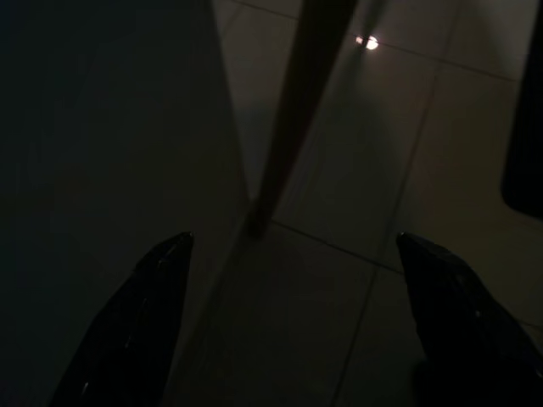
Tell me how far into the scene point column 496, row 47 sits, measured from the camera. That's 92.9 centimetres.
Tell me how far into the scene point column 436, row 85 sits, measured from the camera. That's 89.6 centimetres.
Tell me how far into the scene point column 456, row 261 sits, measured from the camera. That's 9.4 centimetres.
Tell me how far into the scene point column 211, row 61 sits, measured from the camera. That's 30.4 centimetres.
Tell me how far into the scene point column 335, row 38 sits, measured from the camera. That's 33.6 centimetres.
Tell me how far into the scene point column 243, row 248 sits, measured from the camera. That's 76.7 centimetres.
